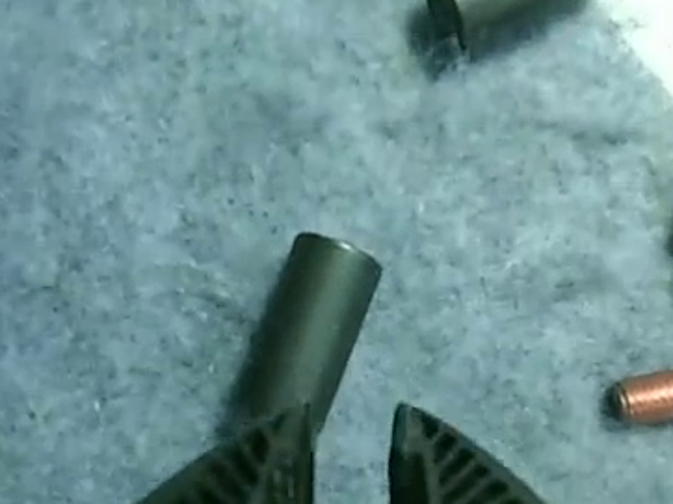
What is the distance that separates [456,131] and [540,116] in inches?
0.69

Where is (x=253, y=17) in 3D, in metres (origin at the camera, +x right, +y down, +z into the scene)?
(-0.017, -0.048, 0.174)

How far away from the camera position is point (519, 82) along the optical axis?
17.2cm

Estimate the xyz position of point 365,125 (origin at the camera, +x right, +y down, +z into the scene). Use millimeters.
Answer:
(6, -26, 170)

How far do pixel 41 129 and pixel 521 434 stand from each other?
112 millimetres

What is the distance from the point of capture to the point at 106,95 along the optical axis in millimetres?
171

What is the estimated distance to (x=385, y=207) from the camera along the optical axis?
16.8 centimetres

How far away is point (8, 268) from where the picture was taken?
165 mm

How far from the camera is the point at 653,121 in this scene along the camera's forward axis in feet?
0.562

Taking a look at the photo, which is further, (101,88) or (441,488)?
(101,88)

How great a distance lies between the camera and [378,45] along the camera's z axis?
0.568 ft

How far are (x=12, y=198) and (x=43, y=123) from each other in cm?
1.6

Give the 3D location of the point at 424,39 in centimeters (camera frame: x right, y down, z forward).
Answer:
(1.8, -4.4, 17.3)

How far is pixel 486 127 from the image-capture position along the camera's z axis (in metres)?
0.171

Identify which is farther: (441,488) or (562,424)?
(562,424)

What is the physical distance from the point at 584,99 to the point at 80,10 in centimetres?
10.4

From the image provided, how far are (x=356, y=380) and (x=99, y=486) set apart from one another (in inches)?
2.04

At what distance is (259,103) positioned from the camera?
0.171m

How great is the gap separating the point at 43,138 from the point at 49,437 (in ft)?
0.191

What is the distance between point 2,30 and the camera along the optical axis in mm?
173

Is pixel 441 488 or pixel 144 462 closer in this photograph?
pixel 441 488
